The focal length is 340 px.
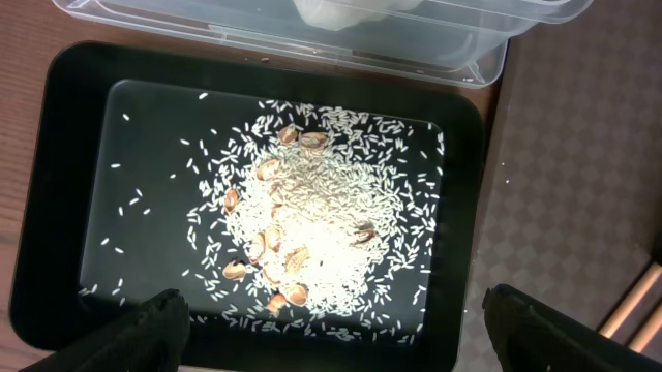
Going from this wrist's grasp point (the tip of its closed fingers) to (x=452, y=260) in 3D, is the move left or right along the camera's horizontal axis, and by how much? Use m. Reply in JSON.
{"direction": "right", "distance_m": 0.084}

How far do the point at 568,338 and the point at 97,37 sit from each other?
313 mm

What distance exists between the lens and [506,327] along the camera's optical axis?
0.081m

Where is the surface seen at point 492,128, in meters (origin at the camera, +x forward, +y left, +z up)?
(0.250, -0.119, 0.043)

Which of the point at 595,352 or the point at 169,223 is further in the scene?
the point at 169,223

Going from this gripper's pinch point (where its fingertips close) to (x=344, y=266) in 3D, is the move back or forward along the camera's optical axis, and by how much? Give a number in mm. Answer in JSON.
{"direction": "forward", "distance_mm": 146}

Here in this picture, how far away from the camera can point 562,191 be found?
0.825 feet

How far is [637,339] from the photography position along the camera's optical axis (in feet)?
0.821

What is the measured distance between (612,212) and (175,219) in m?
0.325

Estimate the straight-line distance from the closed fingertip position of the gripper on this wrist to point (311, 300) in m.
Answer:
0.153

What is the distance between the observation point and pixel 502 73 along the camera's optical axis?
25.2cm

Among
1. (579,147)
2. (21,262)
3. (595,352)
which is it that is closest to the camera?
(595,352)

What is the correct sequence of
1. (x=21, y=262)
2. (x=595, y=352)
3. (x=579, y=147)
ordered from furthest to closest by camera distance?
(x=579, y=147) > (x=21, y=262) > (x=595, y=352)

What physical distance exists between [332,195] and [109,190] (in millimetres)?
159

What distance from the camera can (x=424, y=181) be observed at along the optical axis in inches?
9.72

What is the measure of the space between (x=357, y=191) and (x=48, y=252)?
0.204m

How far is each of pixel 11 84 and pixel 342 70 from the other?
23.9 centimetres

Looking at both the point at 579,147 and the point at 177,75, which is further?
the point at 579,147

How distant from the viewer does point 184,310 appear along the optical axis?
0.101 m

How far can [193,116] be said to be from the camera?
0.791 feet

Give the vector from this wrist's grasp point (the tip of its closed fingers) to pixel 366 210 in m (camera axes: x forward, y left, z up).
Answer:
(0.148, -0.025, 0.017)

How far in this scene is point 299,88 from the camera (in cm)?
23.5

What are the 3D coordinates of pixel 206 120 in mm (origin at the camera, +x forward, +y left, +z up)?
(241, 91, 48)

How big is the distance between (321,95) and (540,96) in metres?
0.167

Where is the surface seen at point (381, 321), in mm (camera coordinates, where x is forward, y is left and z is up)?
(243, -35, -98)

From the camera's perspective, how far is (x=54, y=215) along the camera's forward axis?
21.2cm

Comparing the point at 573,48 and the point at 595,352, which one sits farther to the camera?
the point at 573,48
